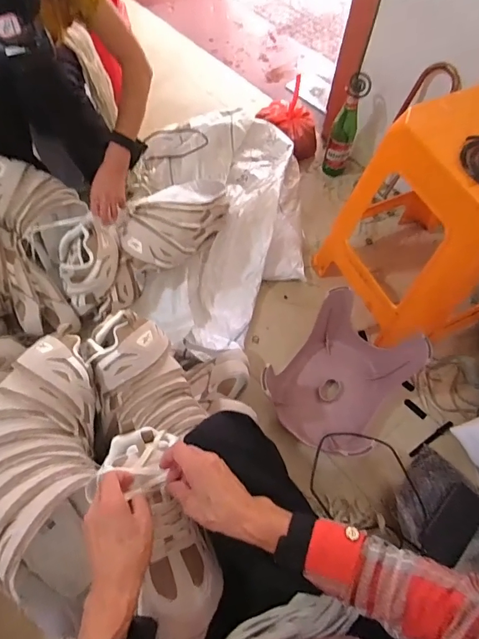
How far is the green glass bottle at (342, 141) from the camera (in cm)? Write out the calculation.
Endpoints: (353, 96), (331, 176)
True span ≈ 24.8 cm
Span in pixels = sqrt((353 - 331)^2 + (176 - 96)^2) = 83 px
Focal length ≈ 410 px
Distance = focal length * true span / span in pixels = 410 * 24.8 / 83 = 122.5 cm
